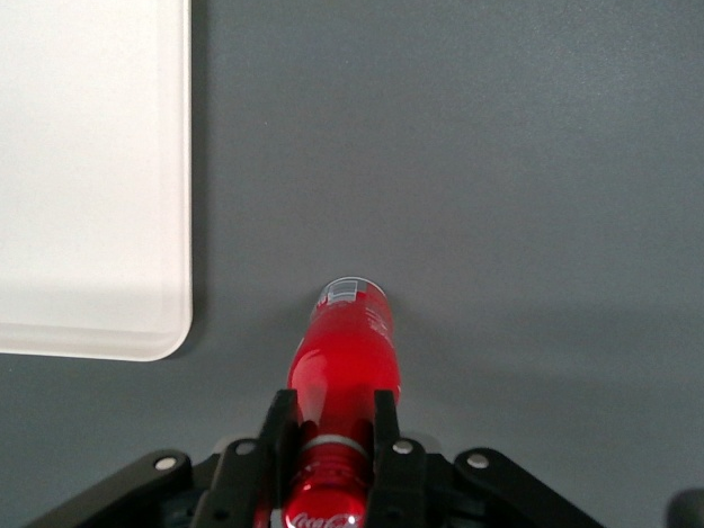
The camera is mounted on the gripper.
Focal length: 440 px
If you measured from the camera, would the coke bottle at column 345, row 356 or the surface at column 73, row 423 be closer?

coke bottle at column 345, row 356

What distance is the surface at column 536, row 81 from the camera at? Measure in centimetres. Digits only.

26.7

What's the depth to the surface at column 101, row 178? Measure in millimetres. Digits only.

281

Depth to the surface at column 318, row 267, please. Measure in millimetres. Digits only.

291

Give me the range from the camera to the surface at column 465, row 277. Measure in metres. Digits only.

0.292

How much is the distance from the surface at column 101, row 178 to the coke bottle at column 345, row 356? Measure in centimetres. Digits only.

21.0

